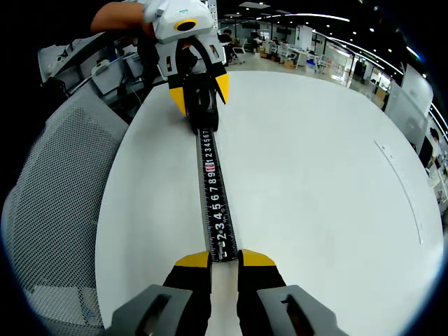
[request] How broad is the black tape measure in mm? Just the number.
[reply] 23
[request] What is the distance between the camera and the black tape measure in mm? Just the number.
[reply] 134
